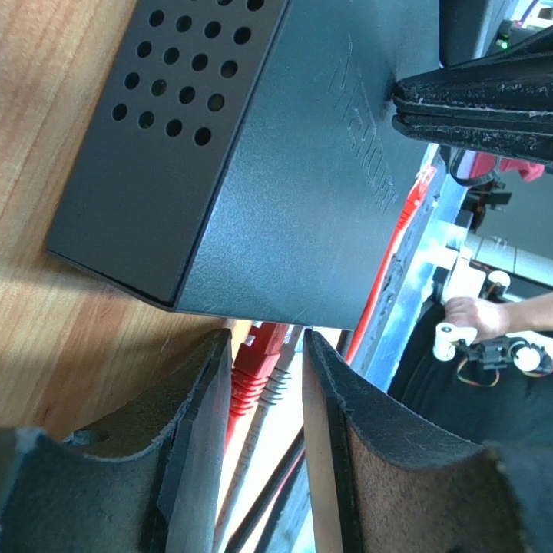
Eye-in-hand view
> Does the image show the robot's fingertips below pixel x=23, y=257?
Yes.
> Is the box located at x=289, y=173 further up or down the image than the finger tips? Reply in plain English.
The box located at x=289, y=173 is further up in the image.
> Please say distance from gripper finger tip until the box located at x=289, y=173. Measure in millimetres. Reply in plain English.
It's 73 millimetres.
